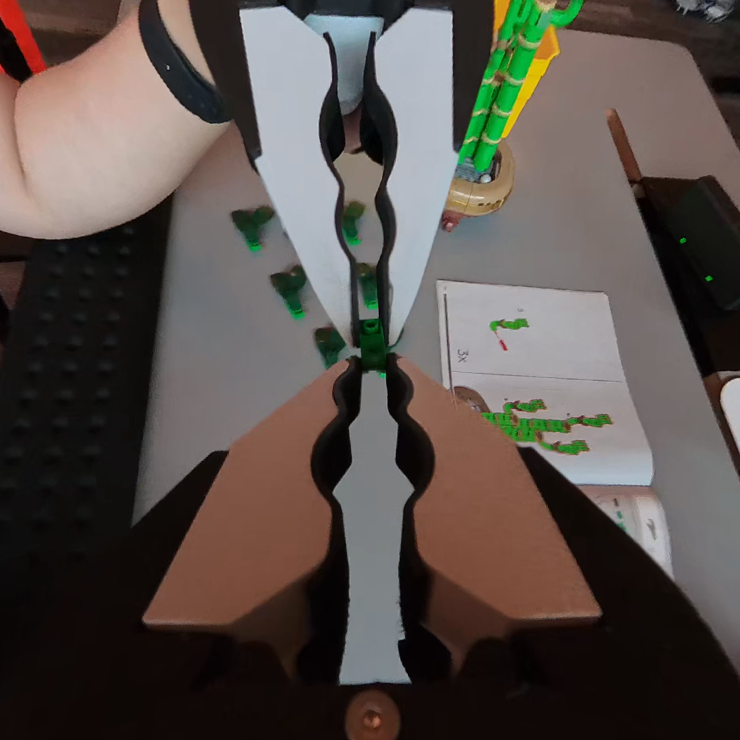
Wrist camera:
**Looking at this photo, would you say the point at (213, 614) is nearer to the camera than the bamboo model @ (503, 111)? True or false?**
true

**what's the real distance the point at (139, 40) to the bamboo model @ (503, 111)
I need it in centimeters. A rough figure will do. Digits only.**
27

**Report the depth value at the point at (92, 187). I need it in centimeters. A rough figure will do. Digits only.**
32

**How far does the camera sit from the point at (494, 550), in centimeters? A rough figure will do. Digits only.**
7

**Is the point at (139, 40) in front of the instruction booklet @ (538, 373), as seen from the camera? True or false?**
true

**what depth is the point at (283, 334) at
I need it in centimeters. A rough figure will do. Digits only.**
40

